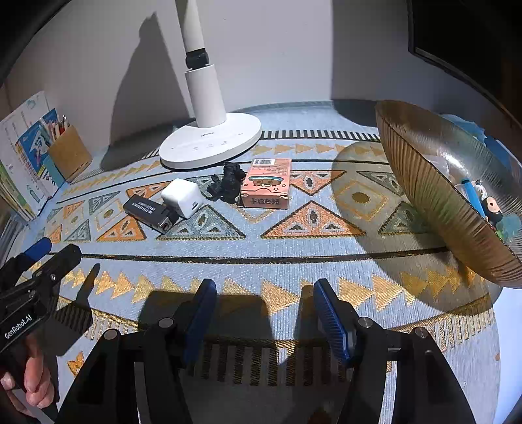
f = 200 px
1. Which direction, left or right, would a camera pan that heads toward the white cube at column 182, row 197?
left
2. Would a depth camera at this viewpoint give the white cube at column 182, row 197 a lesser depth reading than the lamp?
yes
